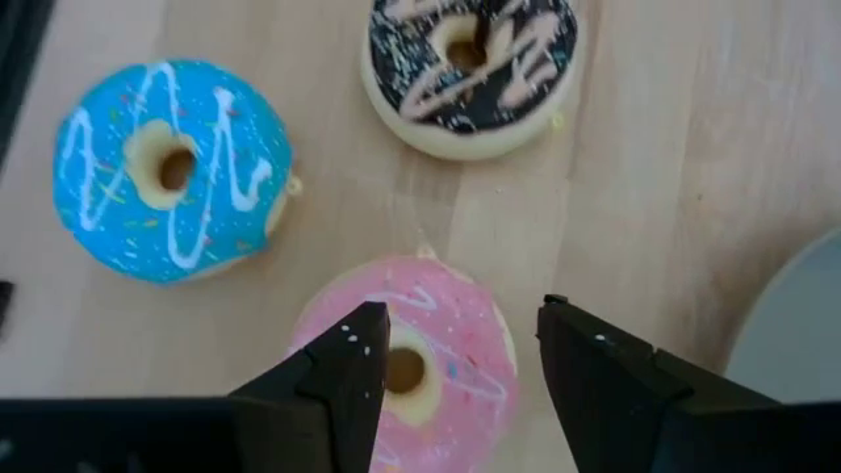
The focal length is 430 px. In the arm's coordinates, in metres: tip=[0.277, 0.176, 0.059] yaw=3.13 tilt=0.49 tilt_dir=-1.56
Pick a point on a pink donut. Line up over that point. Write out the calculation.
Pink donut: at (418, 361)
Spot straight below the gripper: (453, 305)
Error right in the picture ≈ -0.012 m
Error up in the picture ≈ -0.020 m
Picture right, in the arm's axes = (cos(yaw), sin(yaw)) = (cos(3.13), sin(3.13)) = (-1.000, 0.012)
Picture up, in the arm's axes = (-sin(yaw), cos(yaw)) = (-0.012, -1.000)
Move = error right × picture right + error up × picture up = -0.012 × (-1.000, 0.012) + (-0.020) × (-0.012, -1.000) = (0.012, 0.020) m
Goal = tip + move = (0.277, 0.176) + (0.012, 0.020) = (0.289, 0.196) m
Length of the move = √(0.012² + 0.020²) = 0.023 m
Lined up before moving (within 0.02 m)? 0.023 ≥ 0.02, so no
